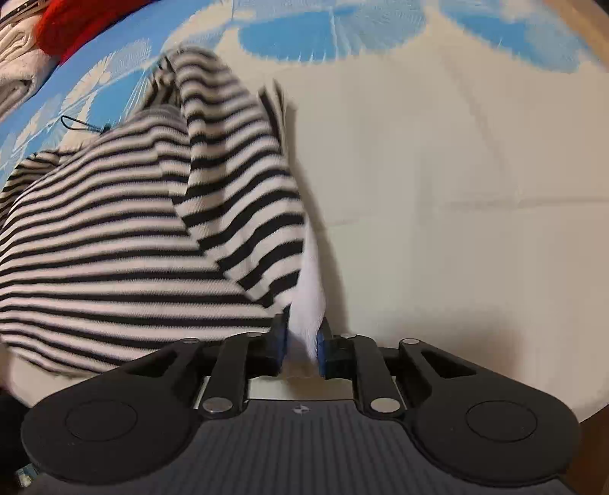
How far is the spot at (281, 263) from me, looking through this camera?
6.4 inches
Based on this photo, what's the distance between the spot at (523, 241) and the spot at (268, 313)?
8.0 inches
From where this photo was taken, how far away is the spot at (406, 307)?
7.3 inches
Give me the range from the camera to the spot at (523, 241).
7.0 inches
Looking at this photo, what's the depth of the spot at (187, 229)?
7.2 inches
